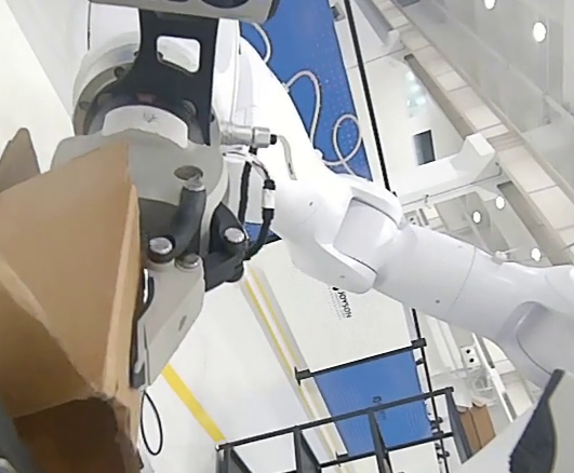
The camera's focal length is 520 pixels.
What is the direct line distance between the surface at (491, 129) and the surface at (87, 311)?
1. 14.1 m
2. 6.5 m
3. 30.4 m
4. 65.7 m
2. 6.5 m
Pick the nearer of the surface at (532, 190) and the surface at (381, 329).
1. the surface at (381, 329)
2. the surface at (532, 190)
1. the surface at (381, 329)
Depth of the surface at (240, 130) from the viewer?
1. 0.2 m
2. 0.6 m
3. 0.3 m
3. 0.3 m
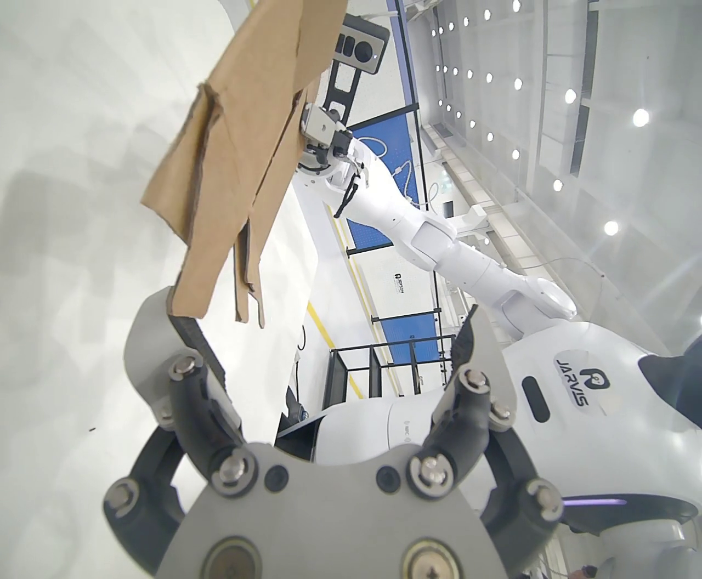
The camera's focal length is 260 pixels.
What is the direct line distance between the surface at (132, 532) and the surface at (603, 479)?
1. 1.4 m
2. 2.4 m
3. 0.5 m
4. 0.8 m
3. 0.5 m
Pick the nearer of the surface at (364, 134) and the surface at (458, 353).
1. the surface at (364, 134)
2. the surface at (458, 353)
2. the surface at (458, 353)
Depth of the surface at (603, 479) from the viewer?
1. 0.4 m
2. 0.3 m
2. 0.3 m
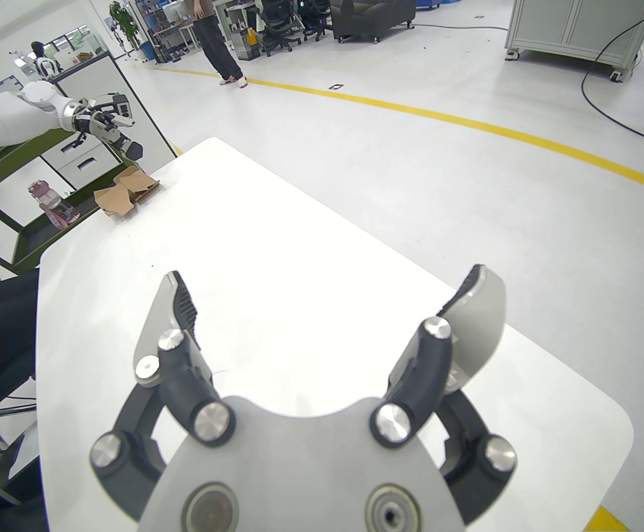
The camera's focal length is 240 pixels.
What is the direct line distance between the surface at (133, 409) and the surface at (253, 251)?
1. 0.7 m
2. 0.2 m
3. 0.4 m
3. 0.4 m
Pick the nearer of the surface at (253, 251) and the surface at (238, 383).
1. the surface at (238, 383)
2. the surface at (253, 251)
1. the surface at (238, 383)
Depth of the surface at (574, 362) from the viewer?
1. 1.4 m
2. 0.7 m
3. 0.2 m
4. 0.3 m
2. 0.7 m
